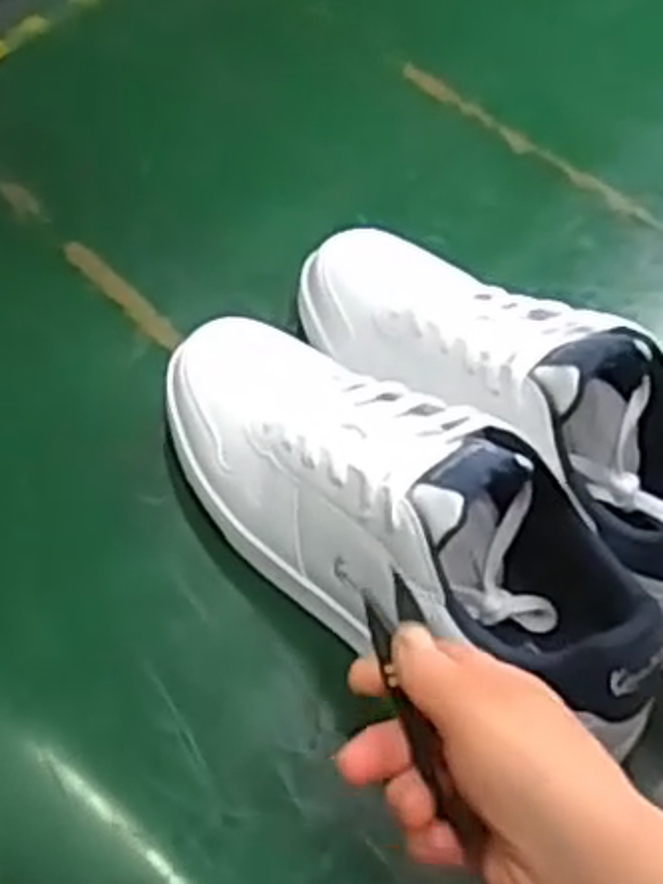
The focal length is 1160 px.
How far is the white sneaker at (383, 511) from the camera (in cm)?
56.8
